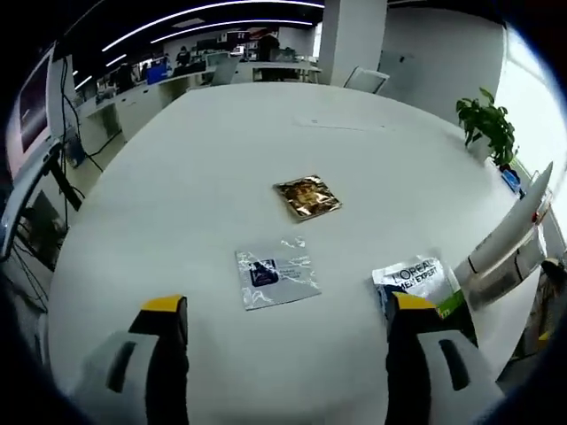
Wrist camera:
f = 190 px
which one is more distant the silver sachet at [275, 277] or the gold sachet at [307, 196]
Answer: The gold sachet
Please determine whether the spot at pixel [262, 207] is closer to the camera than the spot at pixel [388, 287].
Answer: No
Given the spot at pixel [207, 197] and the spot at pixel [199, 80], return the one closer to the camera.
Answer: The spot at pixel [207, 197]
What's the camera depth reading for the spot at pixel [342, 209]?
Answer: About 0.210 m
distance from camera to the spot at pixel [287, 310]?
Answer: About 0.135 m
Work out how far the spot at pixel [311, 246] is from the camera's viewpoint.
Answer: About 0.176 m
